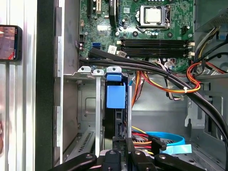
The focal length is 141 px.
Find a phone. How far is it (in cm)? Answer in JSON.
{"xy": [10, 42], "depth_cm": 30.6}
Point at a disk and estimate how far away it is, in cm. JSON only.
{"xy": [115, 107], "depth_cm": 16.1}
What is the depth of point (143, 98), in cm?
31.8
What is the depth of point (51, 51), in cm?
14.6
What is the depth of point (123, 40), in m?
0.287
